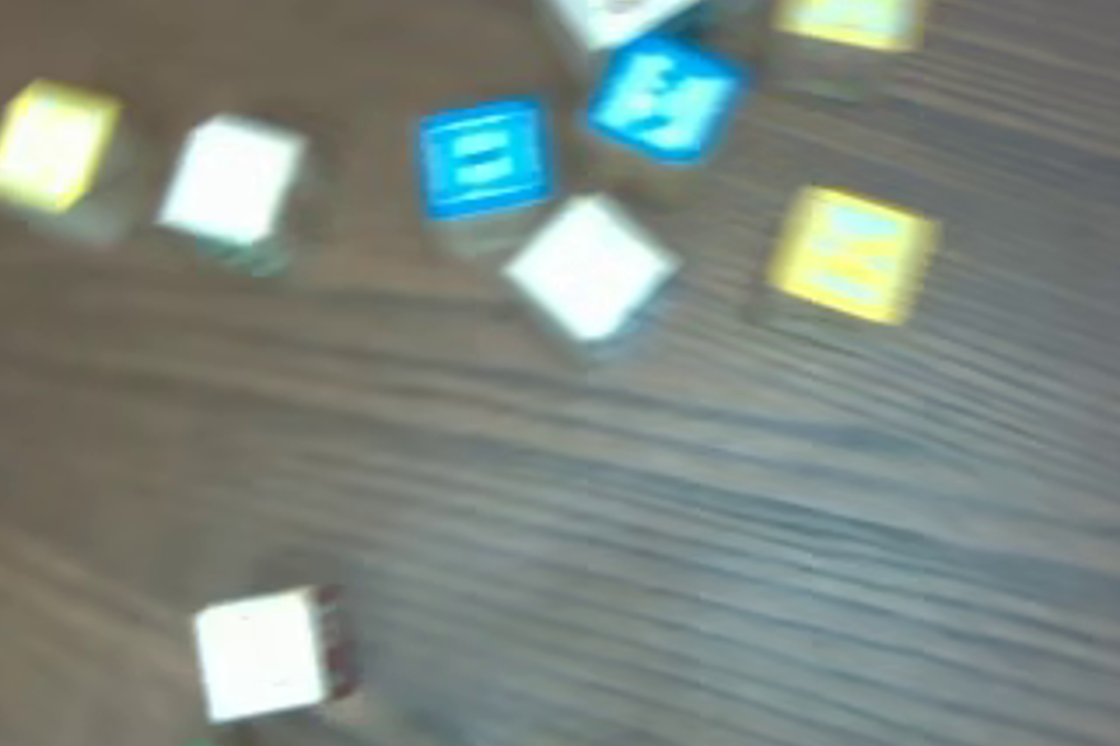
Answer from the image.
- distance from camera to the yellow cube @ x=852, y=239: 11.3 inches
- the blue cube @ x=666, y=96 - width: 1.3 inches
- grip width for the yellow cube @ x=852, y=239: 1.4 inches
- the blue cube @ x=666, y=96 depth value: 11.7 inches
